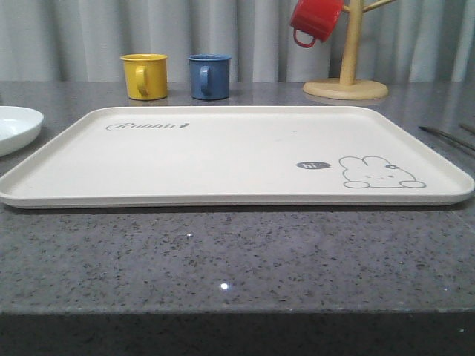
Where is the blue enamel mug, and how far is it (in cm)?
(210, 73), 59.1 cm
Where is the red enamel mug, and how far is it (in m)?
(320, 19), 0.609 m
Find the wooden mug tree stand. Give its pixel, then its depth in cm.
(347, 87), 66.7 cm
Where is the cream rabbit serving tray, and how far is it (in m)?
(403, 166), 0.346 m
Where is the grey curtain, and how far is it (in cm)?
(404, 41), 81.1 cm
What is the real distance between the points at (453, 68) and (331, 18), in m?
0.350
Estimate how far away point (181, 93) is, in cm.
78.6
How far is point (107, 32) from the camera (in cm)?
73.9
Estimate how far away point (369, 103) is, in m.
0.622
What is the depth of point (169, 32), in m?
0.736
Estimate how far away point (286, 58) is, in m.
0.816
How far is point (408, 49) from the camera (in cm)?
81.0
